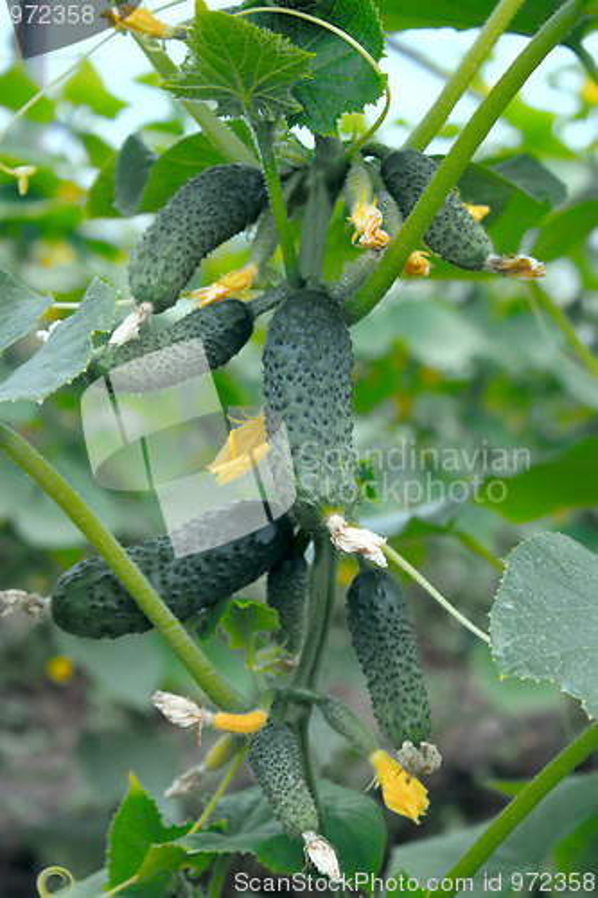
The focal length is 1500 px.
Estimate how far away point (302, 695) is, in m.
0.61
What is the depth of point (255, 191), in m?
0.61
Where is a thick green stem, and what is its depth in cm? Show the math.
Pixel: (277, 200)
Opposite edges: (254, 119), (297, 288)
Size in pixels = sqrt((297 - 254)^2 + (288 - 119)^2) = 174 px
Physical size ≈ 6.4 cm
Distance = focal length * physical size / size in pixels = 1500 * 6.4 / 174 = 55.2 cm
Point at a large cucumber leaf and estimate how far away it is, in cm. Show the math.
Pixel: (239, 69)
Opposite edges: (191, 54), (295, 83)
Size in pixels = sqrt((295 - 191)^2 + (83 - 54)^2) = 108 px
Physical size ≈ 3.8 cm
Distance = focal length * physical size / size in pixels = 1500 * 3.8 / 108 = 52.8 cm
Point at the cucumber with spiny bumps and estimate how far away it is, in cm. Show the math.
Pixel: (311, 404)
Opposite edges: (304, 290), (320, 527)
Size in pixels = sqrt((320 - 304)^2 + (527 - 290)^2) = 238 px
Physical size ≈ 8.9 cm
Distance = focal length * physical size / size in pixels = 1500 * 8.9 / 238 = 56.1 cm
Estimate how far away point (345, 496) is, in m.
0.55
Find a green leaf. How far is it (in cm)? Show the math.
Pixel: (286, 852)
Opposite edges: (180, 839), (385, 832)
Size in pixels = sqrt((385 - 180)^2 + (839 - 832)^2) = 205 px
Physical size ≈ 9.0 cm
Distance = focal length * physical size / size in pixels = 1500 * 9.0 / 205 = 65.9 cm
